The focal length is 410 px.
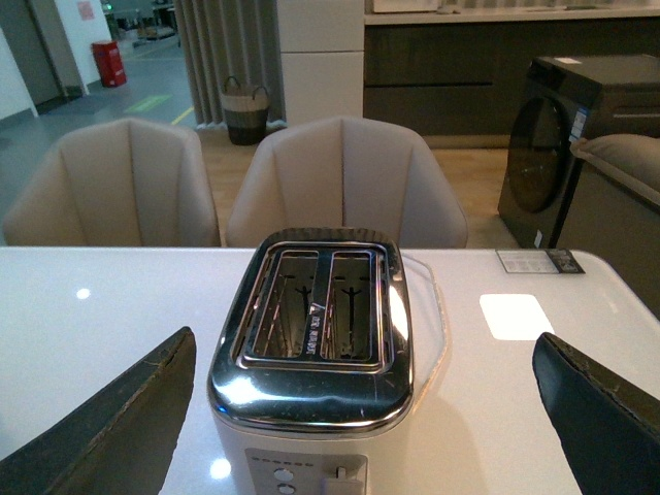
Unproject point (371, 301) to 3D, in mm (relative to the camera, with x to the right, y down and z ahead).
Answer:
(37, 44, 364)

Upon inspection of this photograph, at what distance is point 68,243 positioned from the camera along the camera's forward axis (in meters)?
0.959

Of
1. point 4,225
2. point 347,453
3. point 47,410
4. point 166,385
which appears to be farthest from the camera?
point 4,225

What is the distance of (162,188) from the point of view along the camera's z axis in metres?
0.950

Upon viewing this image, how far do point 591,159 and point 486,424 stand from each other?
1418mm

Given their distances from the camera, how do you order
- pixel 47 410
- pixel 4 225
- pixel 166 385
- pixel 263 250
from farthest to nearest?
pixel 4 225 > pixel 47 410 > pixel 263 250 > pixel 166 385

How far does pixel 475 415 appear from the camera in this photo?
48.3 cm

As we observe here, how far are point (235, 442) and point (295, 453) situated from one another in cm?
4.4

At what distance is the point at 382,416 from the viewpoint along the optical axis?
0.888 feet

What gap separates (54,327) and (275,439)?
20.69 inches

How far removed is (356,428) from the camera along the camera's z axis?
26.7 cm

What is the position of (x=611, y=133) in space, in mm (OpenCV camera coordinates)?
(1094, -463, 1584)

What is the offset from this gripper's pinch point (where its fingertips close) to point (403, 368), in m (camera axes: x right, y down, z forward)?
(0.046, 0.062, 0.198)

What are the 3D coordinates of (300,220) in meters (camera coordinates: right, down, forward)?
(-0.067, -0.073, 0.935)

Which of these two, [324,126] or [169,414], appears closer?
[169,414]

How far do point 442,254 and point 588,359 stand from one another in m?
0.703

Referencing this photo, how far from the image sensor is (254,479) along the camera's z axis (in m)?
0.305

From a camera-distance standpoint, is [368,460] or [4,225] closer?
[368,460]

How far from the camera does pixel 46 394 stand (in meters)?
0.519

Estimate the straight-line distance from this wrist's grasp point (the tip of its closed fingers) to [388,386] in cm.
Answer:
20.0

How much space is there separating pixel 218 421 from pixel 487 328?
444mm

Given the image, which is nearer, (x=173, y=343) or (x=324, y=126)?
(x=173, y=343)

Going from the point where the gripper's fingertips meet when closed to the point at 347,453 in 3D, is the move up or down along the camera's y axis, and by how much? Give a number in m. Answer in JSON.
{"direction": "down", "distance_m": 0.114}

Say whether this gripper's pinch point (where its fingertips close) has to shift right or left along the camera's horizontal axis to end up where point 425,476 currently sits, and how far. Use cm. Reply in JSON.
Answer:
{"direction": "right", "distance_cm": 9.1}

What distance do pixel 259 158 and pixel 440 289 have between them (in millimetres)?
477

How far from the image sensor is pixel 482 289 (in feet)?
2.229

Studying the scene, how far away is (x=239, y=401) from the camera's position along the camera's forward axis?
0.279m
